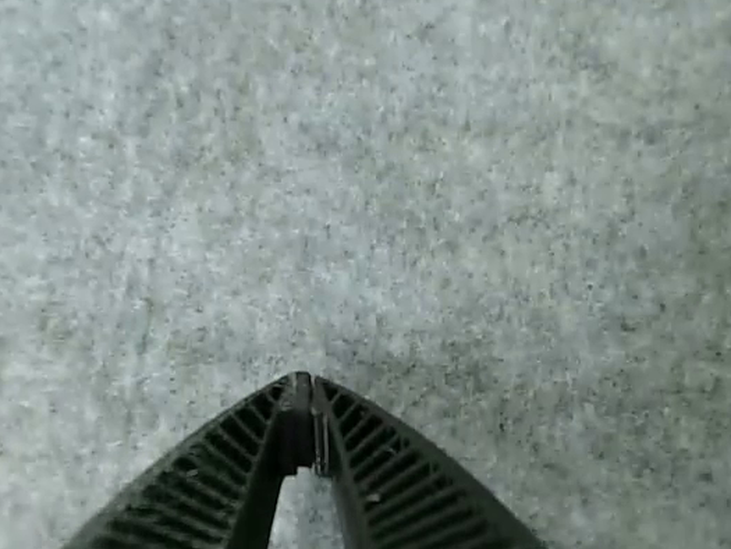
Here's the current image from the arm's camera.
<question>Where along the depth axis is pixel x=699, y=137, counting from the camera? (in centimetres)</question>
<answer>Roughly 12.7 cm</answer>
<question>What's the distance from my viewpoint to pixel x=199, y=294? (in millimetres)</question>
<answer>Roughly 134 mm</answer>
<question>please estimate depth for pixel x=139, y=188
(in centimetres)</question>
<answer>Roughly 13.7 cm</answer>
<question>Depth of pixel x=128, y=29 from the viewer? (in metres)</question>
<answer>Roughly 0.141 m</answer>
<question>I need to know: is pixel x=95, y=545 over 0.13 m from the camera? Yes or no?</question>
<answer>No</answer>
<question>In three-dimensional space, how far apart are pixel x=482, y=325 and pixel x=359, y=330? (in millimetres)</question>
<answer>Roughly 25 mm</answer>
